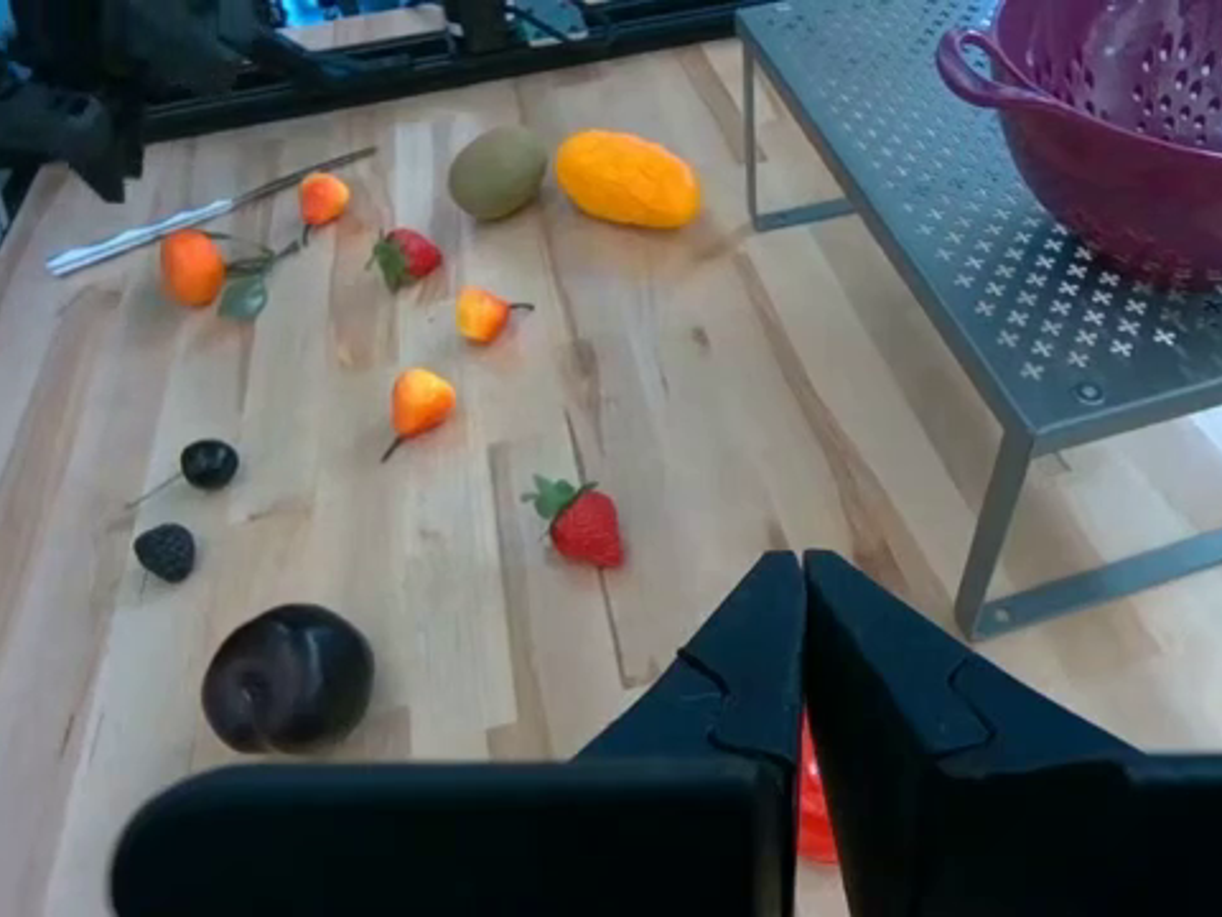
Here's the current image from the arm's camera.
- Measure the width of the small round fruit near [495, 177] from the image.
- 0.066 m
- Checking: how far is the strawberry near [579, 510] from my camera right now?
- 0.377 m
- So how far away from us is the small orange fruit near [189, 253] in this picture?
- 0.498 m
